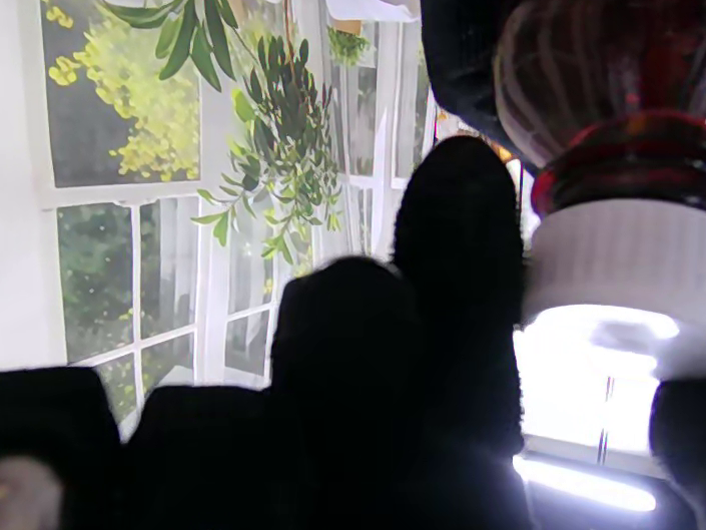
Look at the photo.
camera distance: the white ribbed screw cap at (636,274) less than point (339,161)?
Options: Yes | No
Yes
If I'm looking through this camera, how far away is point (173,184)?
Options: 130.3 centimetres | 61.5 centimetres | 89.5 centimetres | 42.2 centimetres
61.5 centimetres
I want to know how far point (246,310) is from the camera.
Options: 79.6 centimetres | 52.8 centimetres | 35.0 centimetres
79.6 centimetres
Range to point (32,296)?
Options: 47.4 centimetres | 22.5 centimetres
47.4 centimetres
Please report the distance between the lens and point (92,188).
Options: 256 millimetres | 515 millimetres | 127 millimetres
515 millimetres
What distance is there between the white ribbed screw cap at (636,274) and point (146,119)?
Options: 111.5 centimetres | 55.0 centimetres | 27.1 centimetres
55.0 centimetres
